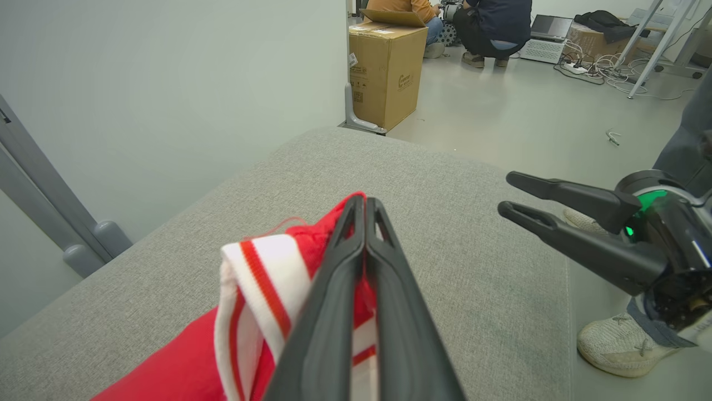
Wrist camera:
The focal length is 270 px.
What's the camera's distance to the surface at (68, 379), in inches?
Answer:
Approx. 8.3 inches
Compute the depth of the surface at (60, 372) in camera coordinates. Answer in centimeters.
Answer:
Approx. 21.3 centimeters
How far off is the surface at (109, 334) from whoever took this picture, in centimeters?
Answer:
Approx. 24.4 centimeters
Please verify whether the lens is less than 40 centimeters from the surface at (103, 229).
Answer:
No
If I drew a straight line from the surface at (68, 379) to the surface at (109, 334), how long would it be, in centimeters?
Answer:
Approx. 4.3 centimeters
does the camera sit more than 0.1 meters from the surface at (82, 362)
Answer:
Yes
